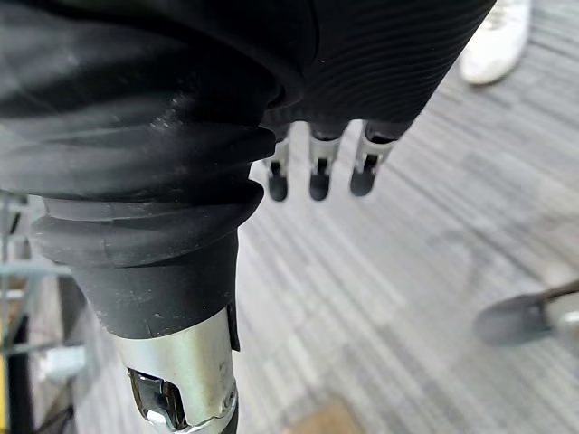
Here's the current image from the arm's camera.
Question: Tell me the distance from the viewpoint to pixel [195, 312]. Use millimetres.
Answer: about 68 millimetres

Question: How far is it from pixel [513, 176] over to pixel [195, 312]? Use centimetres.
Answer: about 59.6 centimetres

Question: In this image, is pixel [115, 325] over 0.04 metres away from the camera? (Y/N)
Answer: Y

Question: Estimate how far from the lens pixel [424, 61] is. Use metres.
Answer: about 0.066 metres

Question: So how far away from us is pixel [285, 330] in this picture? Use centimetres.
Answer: about 71.1 centimetres

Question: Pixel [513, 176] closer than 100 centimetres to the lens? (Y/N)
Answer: Y

